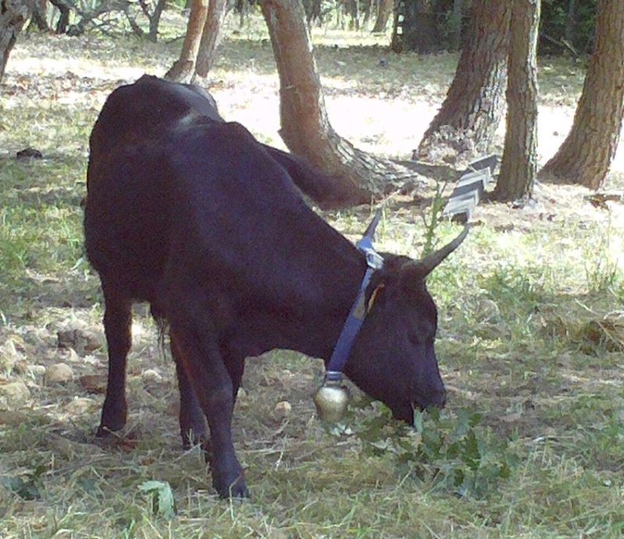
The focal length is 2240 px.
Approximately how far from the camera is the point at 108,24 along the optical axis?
4654 cm

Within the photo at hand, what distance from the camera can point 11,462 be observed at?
828 centimetres

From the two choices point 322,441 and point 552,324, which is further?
point 552,324

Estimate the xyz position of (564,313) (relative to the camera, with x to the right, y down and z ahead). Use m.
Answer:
(1.40, 0.24, 12.42)

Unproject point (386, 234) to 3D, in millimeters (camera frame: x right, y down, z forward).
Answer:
(508, -239, 15296)

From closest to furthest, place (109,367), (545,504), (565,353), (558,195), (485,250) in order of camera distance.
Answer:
(545,504), (109,367), (565,353), (485,250), (558,195)

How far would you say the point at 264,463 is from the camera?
28.2 feet

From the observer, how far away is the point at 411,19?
44.3 meters

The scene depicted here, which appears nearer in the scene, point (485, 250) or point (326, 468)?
point (326, 468)

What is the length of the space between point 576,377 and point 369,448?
2.95 metres

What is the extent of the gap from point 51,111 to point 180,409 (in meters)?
14.8

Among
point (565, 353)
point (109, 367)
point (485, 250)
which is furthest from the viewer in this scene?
point (485, 250)

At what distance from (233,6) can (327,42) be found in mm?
8857

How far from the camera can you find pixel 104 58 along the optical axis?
35253 millimetres

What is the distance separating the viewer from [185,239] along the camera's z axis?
25.4 ft

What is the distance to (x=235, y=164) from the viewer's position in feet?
25.9

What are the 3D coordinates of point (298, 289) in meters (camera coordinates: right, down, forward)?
(-0.05, 0.07, 7.58)

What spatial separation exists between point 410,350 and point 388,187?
383 inches

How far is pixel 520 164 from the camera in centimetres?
1731

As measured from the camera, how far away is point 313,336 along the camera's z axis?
773 cm

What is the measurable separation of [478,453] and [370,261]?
0.84 meters

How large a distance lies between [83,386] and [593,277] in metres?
4.23

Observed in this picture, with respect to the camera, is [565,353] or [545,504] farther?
[565,353]
